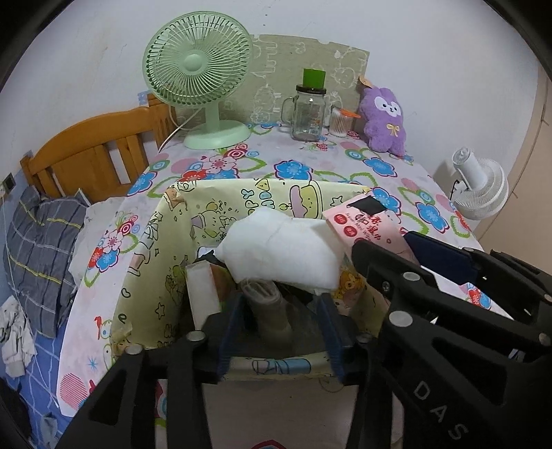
Is the point at x=357, y=127 set back farther from the camera than the point at x=155, y=110?
Yes.
For this image, determine the depth of the point at x=448, y=191. [inches]
30.2 inches.
Is the point at x=305, y=423 or the point at x=270, y=82 the nearer one?
The point at x=305, y=423.
Where along the depth axis is the point at x=233, y=150, counting from the camera? [inches]
17.1 inches.
